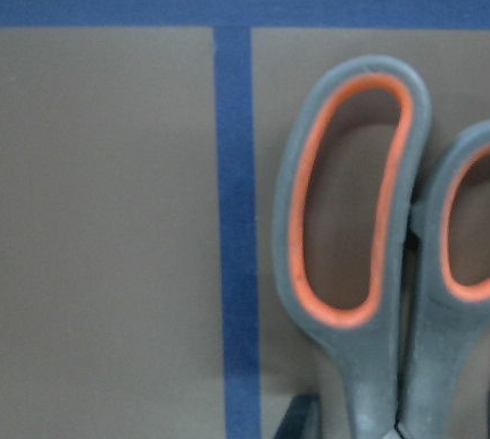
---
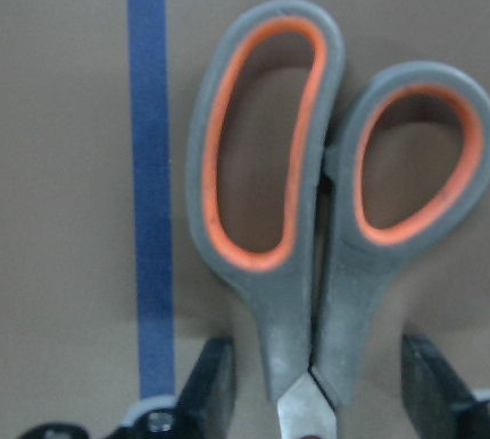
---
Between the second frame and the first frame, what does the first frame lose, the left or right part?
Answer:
right
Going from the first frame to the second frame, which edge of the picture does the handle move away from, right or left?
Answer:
right
